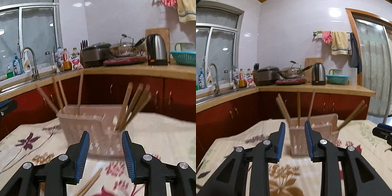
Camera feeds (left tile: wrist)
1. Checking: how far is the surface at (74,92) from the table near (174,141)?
Straight line: 0.893 metres.
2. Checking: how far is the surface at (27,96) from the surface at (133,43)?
Straight line: 0.915 metres.
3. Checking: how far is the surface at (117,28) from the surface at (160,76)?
Straight line: 1.030 metres.
